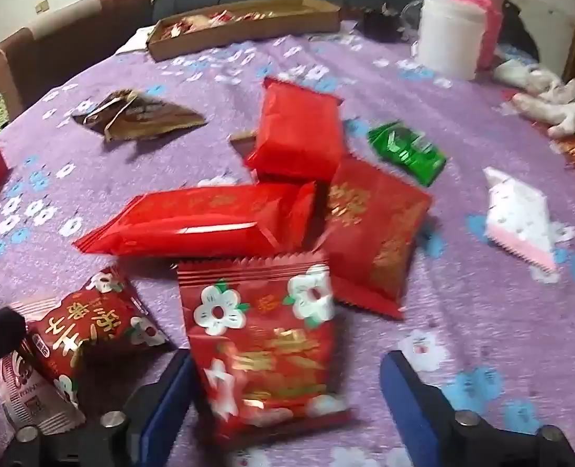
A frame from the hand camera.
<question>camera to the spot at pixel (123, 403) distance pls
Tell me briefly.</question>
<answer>Depth: 109 millimetres.</answer>
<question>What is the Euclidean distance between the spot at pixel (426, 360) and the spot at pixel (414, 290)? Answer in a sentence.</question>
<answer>They're about 35 millimetres apart.</answer>
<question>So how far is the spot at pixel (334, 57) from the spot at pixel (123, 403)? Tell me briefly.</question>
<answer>Best guess: 407 millimetres.</answer>
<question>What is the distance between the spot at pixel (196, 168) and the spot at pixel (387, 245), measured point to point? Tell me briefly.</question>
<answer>Roughly 138 millimetres.</answer>
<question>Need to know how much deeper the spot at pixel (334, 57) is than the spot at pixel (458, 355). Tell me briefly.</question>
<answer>Something like 243 millimetres.</answer>
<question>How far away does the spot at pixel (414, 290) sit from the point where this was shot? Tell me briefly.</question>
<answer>Maybe 140 millimetres.</answer>
